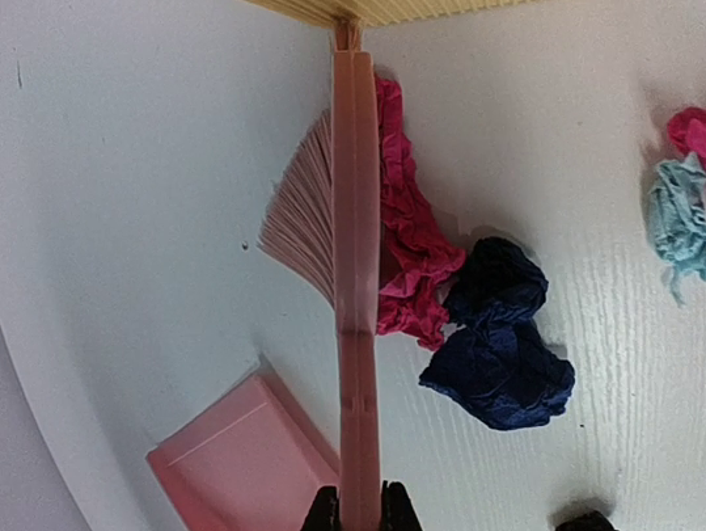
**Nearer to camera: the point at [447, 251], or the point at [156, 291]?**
The point at [447, 251], by the look of it.

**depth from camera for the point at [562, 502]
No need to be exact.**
Estimated at 0.18 m.

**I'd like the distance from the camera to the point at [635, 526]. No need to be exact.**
Depth: 0.17 m.

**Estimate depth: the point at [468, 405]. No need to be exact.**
The depth is 0.16 m.

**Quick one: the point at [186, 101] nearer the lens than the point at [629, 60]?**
no

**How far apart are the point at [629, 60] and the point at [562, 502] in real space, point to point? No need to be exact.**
Close to 0.20 m.

